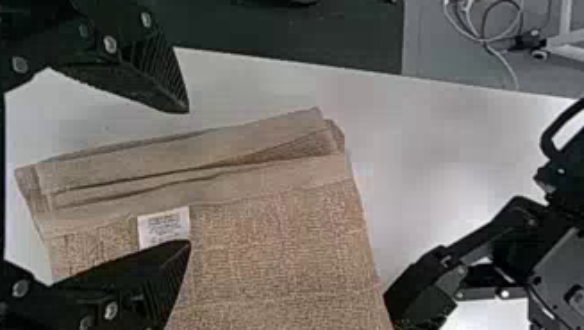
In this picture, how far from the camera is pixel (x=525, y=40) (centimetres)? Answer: I'd estimate 131.3cm.
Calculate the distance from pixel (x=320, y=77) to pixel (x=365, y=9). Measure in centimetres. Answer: Looks like 59.2cm.
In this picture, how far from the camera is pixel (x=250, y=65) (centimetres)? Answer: It's roughly 26.9cm from the lens.
